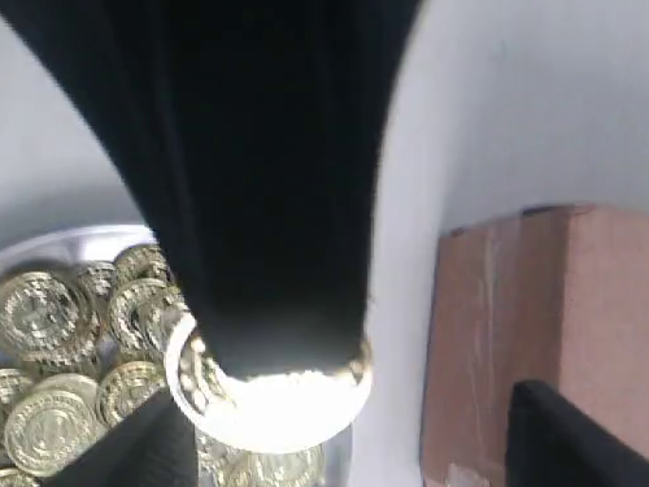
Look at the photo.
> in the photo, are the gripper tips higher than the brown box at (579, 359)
no
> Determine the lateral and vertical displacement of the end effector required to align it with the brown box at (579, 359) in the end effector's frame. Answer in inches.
3.4 in to the right, 1.8 in down
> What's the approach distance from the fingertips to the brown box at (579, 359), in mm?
approximately 106 mm
